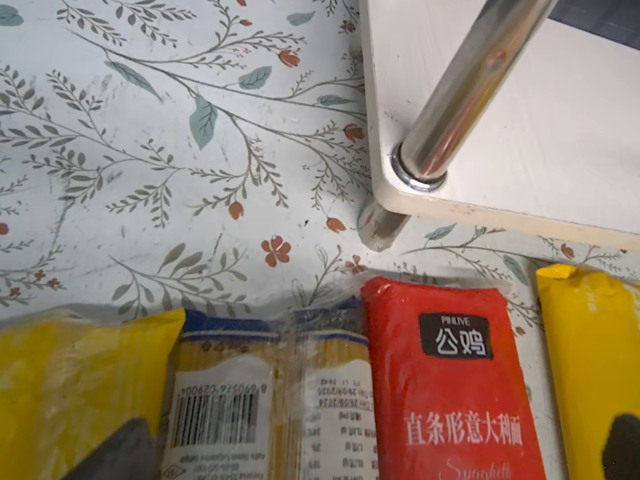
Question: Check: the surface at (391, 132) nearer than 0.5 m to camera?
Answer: Yep

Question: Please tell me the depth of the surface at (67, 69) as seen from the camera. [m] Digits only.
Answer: 0.28

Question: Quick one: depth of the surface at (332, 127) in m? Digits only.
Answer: 0.31

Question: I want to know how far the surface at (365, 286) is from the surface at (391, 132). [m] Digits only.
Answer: 0.08

